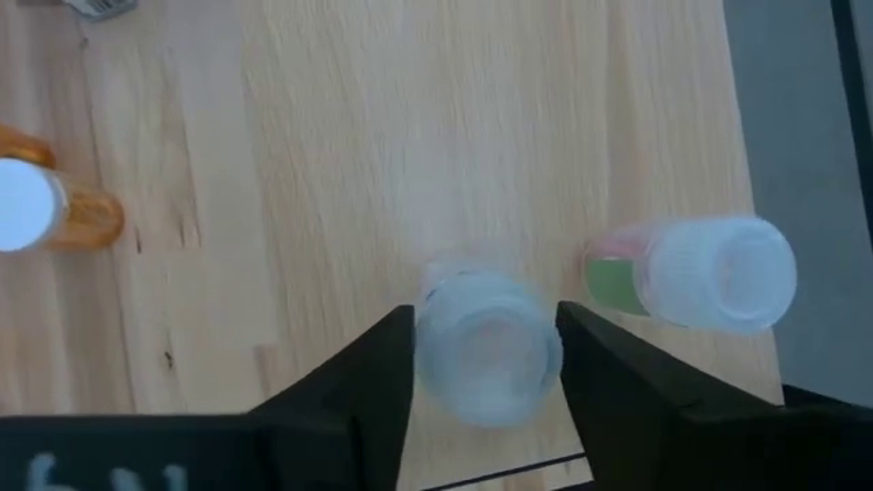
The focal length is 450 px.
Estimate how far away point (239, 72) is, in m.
0.297
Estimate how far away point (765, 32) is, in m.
1.083
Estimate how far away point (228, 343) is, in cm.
28.8
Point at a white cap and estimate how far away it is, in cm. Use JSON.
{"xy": [32, 192], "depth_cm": 21.5}
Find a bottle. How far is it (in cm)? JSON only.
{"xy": [59, 213], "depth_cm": 21.9}
